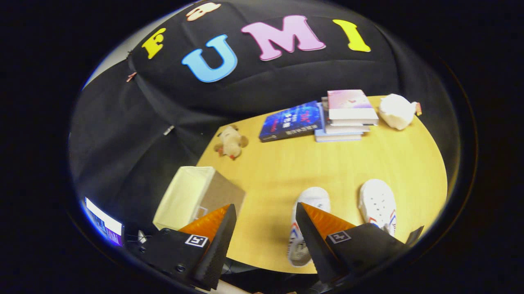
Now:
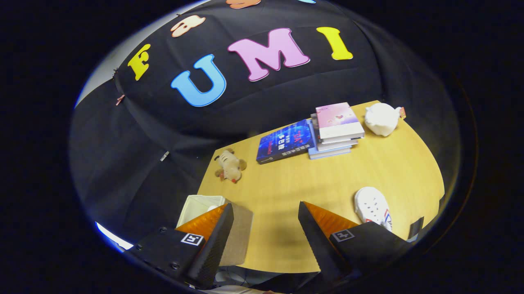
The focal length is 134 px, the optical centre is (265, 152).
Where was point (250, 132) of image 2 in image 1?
[257, 112]
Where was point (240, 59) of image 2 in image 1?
[253, 39]
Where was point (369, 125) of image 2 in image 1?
[384, 115]
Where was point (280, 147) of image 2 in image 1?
[285, 125]
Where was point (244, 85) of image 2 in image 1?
[255, 63]
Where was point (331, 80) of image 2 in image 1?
[347, 67]
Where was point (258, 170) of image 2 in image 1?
[260, 148]
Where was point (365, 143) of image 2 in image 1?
[378, 133]
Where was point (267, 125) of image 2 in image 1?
[275, 105]
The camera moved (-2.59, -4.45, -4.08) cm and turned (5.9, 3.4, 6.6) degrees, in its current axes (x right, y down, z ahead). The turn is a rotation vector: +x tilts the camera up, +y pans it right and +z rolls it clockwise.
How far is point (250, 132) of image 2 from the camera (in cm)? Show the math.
Same point in image 1: (257, 112)
Lens distortion: too large to triangulate
Depth by eye ~ 87.6 cm
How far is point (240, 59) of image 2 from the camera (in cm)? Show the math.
Same point in image 1: (253, 39)
Lens distortion: too large to triangulate
Depth by eye ~ 51.5 cm
